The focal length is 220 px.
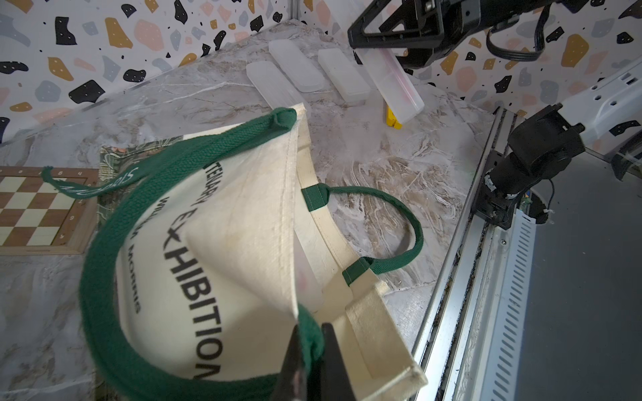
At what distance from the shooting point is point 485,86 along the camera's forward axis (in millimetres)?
632

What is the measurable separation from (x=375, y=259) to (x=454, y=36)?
263 millimetres

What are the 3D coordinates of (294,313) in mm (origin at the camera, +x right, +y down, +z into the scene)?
(-9, 37, 86)

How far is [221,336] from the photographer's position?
11.0 cm

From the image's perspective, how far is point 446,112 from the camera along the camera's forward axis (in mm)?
603

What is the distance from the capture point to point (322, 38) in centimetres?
74.0

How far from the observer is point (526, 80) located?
0.579 meters

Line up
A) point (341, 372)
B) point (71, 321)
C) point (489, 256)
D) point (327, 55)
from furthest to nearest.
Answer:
1. point (327, 55)
2. point (489, 256)
3. point (71, 321)
4. point (341, 372)

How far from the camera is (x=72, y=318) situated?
27.2 cm

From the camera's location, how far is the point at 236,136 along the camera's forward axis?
0.182 m

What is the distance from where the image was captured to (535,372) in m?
0.310

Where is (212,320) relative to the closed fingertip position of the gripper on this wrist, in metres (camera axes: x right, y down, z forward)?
(-0.052, 0.002, 0.017)

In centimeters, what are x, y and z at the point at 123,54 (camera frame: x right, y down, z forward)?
(-41.4, -30.8, 48.2)

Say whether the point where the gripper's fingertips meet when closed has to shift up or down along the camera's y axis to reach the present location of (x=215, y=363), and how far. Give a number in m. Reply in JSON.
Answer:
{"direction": "down", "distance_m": 0.019}

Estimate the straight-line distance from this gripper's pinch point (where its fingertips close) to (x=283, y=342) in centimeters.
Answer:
1.6

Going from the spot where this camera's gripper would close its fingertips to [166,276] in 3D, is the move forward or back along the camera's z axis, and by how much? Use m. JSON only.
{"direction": "forward", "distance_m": 0.030}

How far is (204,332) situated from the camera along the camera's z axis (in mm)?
112

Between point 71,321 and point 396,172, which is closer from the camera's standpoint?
point 71,321

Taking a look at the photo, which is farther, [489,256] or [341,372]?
[489,256]

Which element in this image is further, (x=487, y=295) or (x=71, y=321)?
(x=487, y=295)

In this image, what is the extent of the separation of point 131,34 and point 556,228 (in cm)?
94.6

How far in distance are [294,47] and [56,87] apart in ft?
1.764

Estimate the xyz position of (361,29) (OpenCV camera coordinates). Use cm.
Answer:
(4.0, -15.3, 20.6)

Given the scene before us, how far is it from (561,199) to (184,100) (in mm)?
847

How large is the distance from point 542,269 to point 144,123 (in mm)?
780

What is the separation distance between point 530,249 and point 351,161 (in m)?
0.361

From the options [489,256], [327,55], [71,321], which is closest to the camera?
[71,321]
